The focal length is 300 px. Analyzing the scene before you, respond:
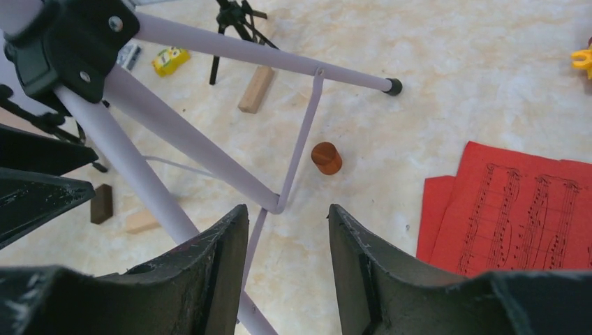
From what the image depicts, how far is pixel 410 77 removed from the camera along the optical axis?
0.37 m

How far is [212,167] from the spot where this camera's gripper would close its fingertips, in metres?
0.10

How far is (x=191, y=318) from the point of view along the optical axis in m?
0.07

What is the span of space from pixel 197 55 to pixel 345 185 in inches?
15.70

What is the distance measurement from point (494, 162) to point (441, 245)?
98mm

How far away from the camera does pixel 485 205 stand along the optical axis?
0.917ft

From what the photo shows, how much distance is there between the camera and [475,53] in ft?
1.15

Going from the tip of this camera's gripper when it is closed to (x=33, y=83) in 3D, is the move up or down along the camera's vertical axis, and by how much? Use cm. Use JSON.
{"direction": "up", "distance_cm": 5.4}

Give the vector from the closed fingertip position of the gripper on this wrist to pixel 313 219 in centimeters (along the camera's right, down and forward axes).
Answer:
(2.4, 3.5, 19.0)

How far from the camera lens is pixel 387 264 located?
7.8cm

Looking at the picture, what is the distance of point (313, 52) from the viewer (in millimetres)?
450

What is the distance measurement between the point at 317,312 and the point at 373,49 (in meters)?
0.34

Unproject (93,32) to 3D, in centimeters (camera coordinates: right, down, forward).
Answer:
(-8.8, -6.0, 12.9)

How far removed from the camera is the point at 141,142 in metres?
0.51

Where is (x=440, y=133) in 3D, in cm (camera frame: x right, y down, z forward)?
(15.7, -3.9, 32.6)

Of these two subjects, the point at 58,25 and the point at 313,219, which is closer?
the point at 58,25

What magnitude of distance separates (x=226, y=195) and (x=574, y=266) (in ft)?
1.17

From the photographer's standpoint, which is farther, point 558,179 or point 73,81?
point 558,179

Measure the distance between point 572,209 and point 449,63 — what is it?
7.78 inches

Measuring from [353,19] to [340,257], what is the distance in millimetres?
427

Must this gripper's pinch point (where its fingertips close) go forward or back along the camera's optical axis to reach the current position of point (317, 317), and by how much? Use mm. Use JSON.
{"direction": "forward", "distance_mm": 146}

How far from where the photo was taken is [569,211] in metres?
0.25

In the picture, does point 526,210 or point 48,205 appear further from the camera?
point 526,210

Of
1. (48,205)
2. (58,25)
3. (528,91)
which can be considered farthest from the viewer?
(528,91)

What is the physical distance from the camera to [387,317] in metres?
0.06

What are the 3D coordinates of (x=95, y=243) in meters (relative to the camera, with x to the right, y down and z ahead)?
(-0.305, 0.112, 0.453)

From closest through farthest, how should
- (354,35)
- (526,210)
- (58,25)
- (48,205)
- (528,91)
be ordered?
(58,25)
(48,205)
(526,210)
(528,91)
(354,35)
